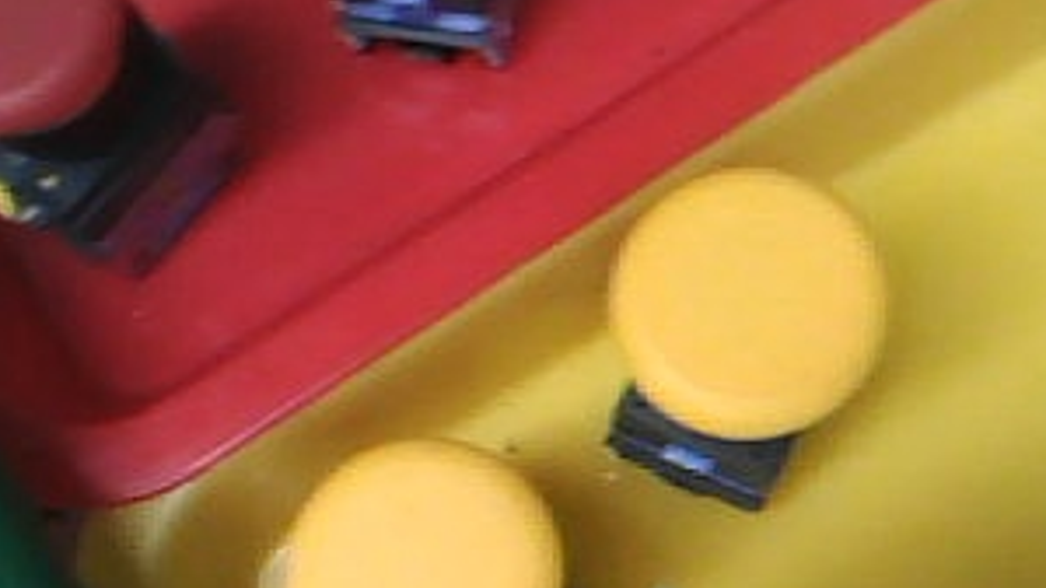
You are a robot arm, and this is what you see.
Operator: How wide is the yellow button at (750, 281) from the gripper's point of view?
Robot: 3.7 centimetres
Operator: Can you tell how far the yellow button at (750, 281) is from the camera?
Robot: 23.6 centimetres
